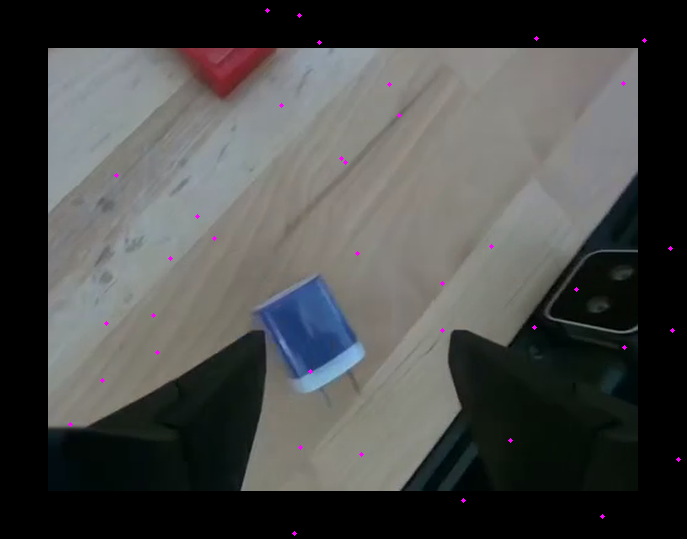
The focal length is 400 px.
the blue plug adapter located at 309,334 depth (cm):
13.5
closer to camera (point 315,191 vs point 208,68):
point 208,68
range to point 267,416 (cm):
15.9
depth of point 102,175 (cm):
14.5
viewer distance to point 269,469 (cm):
15.9
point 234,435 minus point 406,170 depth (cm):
-10.2
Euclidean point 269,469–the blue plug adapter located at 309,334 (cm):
6.7
